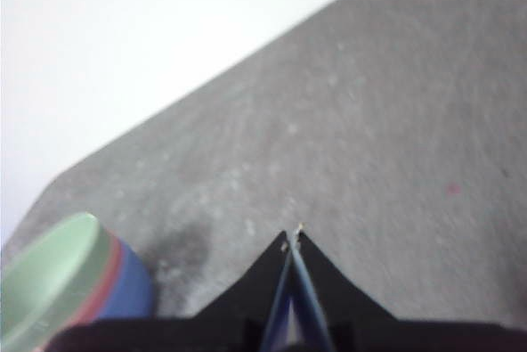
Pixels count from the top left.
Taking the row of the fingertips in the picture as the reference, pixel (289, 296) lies below it.
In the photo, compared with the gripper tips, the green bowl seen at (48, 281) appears lower.
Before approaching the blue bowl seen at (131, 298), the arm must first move 5.7 in to the left and 6.9 in down.
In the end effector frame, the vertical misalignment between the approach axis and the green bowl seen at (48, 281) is 7.8 in down.
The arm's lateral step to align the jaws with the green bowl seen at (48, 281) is 10.1 in to the left.
